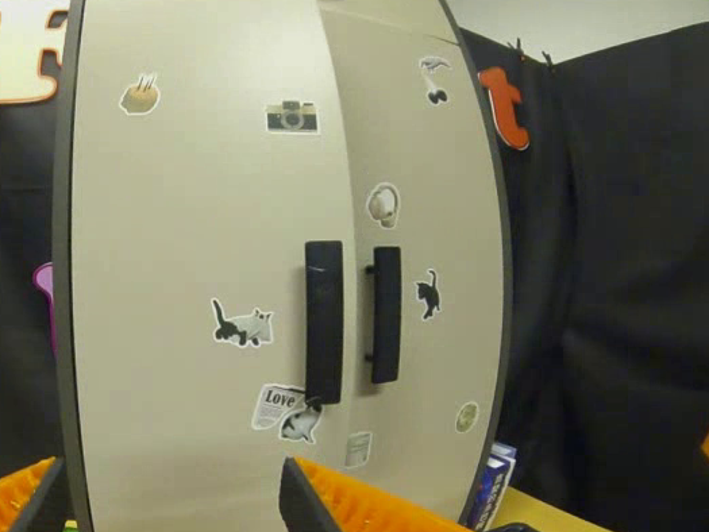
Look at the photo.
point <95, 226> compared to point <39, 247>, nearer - point <95, 226>
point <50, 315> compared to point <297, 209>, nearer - point <297, 209>
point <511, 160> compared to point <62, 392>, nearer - point <62, 392>
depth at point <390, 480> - 449 mm
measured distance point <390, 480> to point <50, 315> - 591 mm
